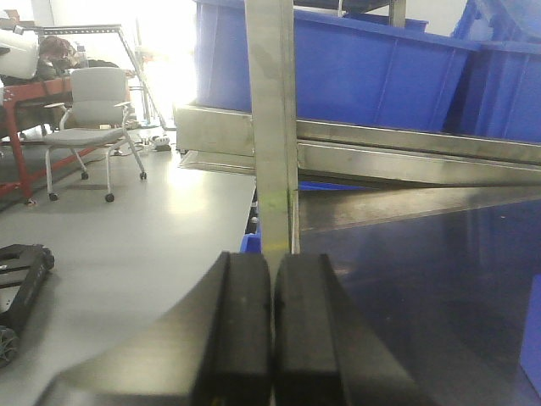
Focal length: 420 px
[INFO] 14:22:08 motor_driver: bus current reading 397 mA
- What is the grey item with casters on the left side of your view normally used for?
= Sitting on
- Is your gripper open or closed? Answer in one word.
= Closed
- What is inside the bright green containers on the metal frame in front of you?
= The containers are blue, not green, and their contents aren't visible.
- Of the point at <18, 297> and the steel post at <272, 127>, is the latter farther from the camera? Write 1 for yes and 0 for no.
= 0
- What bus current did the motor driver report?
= The motor driver reported a bus current of 397 mA.
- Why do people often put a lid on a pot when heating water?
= A lid traps heat and steam, so the water boils faster and uses less energy.
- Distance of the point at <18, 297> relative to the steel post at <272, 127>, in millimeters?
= 1444
